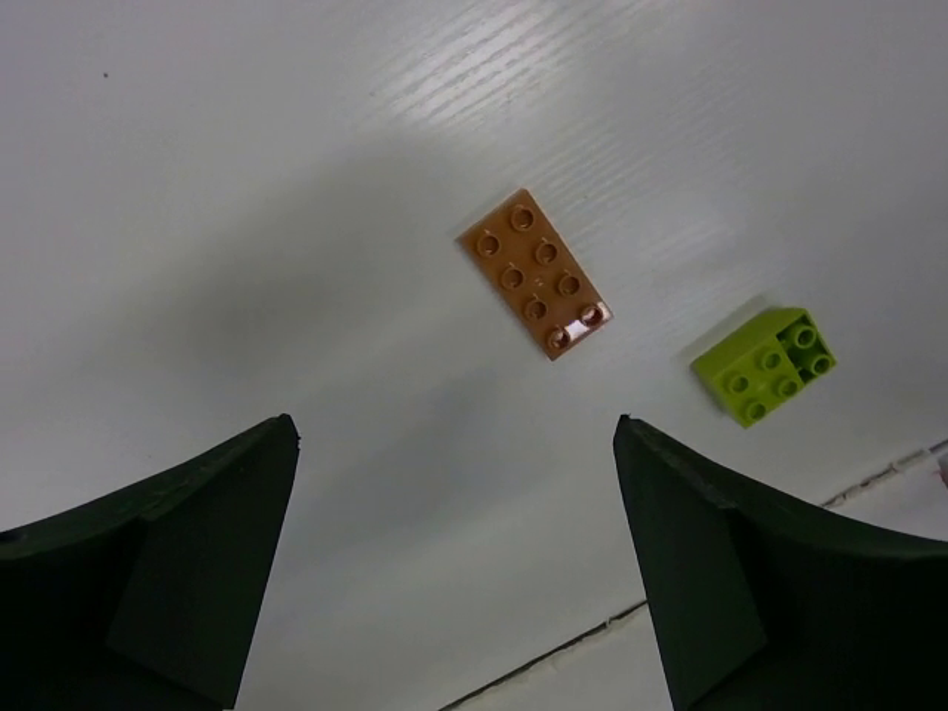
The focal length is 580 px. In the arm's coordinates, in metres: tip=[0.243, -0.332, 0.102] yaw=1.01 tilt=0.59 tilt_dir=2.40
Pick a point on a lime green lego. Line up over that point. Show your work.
Lime green lego: pixel (763, 366)
Where the gripper would land: (434, 335)
Error right in the picture ≈ 0.132 m
Error up in the picture ≈ -0.011 m
Picture right, in the arm's axes = (cos(yaw), sin(yaw)) = (cos(1.01), sin(1.01)) = (0.532, 0.847)
Picture up, in the arm's axes = (-sin(yaw), cos(yaw)) = (-0.847, 0.532)
Move = error right × picture right + error up × picture up = 0.132 × (0.532, 0.847) + (-0.011) × (-0.847, 0.532) = (0.080, 0.106) m
Target = tip + move = (0.243, -0.332) + (0.080, 0.106) = (0.323, -0.226) m
Distance to move = √(0.080² + 0.106²) = 0.133 m
Already lined up (within 0.02 m)? 0.133 ≥ 0.02, so no
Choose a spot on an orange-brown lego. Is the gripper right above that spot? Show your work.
Orange-brown lego: pixel (533, 273)
Where the gripper would land: (434, 335)
Error right in the picture ≈ 0.039 m
Error up in the picture ≈ 0.027 m
Picture right, in the arm's axes = (cos(yaw), sin(yaw)) = (cos(1.01), sin(1.01)) = (0.532, 0.847)
Picture up, in the arm's axes = (-sin(yaw), cos(yaw)) = (-0.847, 0.532)
Move = error right × picture right + error up × picture up = 0.039 × (0.532, 0.847) + 0.027 × (-0.847, 0.532) = (-0.002, 0.047) m
Target = tip + move = (0.243, -0.332) + (-0.002, 0.047) = (0.241, -0.285) m
Distance to move = √((-0.002)² + 0.047²) = 0.047 m
Lined up (within 0.02 m)? 0.047 ≥ 0.02, so no
